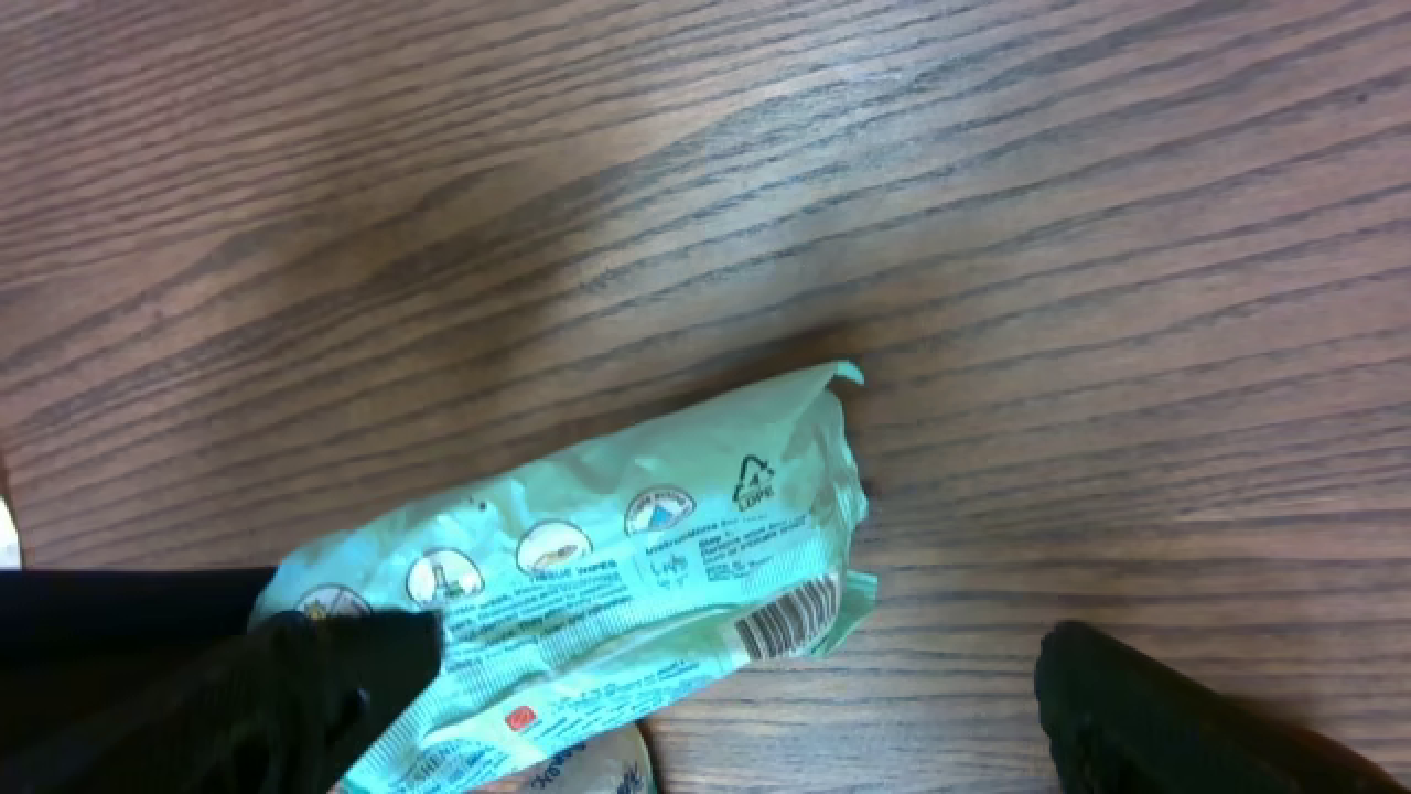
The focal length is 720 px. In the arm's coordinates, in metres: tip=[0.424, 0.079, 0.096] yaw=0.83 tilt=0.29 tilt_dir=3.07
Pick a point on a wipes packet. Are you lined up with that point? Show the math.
Wipes packet: pixel (629, 570)
Going straight down, the gripper lands at: (737, 542)
Error right in the picture ≈ -0.019 m
Error up in the picture ≈ -0.003 m
Picture right, in the arm's axes = (cos(yaw), sin(yaw)) = (cos(0.83), sin(0.83)) = (0.675, 0.738)
Picture up, in the arm's axes = (-sin(yaw), cos(yaw)) = (-0.738, 0.675)
Move = error right × picture right + error up × picture up = -0.019 × (0.675, 0.738) + (-0.003) × (-0.738, 0.675) = (-0.011, -0.016) m
Goal = tip + move = (0.424, 0.079) + (-0.011, -0.016) = (0.413, 0.063) m
Distance to move = √((-0.011)² + (-0.016)²) = 0.019 m
Lined up (within 0.02 m)? 0.019 < 0.02, so yes
